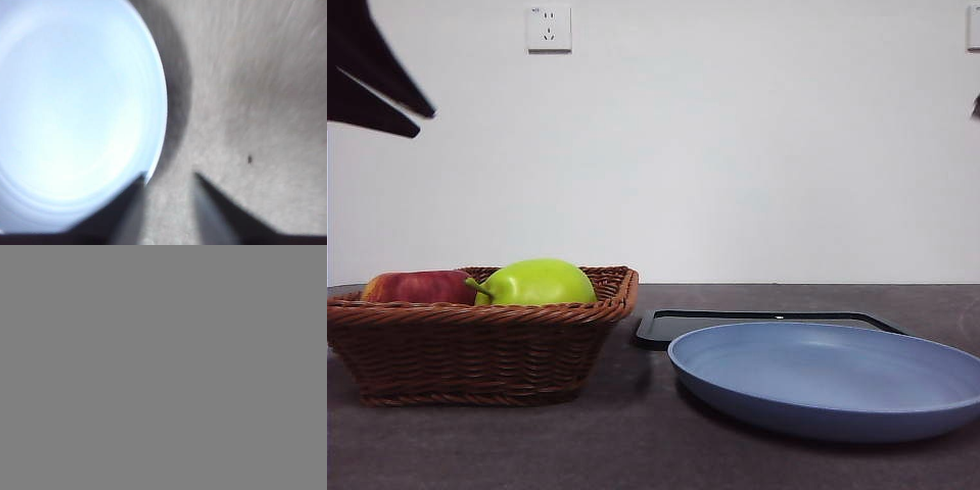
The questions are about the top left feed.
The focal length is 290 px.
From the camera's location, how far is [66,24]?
0.758ft

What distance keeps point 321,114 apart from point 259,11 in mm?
76

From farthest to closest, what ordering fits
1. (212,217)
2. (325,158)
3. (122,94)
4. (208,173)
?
1. (122,94)
2. (208,173)
3. (325,158)
4. (212,217)

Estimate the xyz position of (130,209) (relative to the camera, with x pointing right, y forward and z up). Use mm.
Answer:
(-11, 93, -28)

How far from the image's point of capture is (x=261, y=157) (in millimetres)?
185

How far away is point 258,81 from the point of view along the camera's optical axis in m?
0.19

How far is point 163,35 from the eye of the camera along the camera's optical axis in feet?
0.68

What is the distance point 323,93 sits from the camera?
6.85 inches

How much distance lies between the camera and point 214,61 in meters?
0.20

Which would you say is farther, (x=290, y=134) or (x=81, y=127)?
(x=81, y=127)

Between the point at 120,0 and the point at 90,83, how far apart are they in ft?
0.21

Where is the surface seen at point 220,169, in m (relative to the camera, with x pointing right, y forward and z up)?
(0.038, 0.193, -0.032)

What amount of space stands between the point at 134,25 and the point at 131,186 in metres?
0.14

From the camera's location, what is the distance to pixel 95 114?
22.2 centimetres

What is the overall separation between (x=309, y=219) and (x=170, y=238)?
9.1 cm

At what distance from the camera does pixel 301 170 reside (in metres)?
0.18

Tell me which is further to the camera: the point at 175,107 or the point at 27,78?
the point at 27,78

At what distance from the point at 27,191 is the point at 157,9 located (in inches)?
6.96

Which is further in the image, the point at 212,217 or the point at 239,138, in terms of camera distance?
the point at 239,138

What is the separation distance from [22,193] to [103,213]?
0.18 meters

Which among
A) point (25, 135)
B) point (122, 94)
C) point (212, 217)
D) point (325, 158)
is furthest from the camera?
point (25, 135)

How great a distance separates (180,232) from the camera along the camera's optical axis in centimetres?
20.1

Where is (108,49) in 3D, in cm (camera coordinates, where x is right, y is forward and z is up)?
(-4.2, 22.0, 5.5)
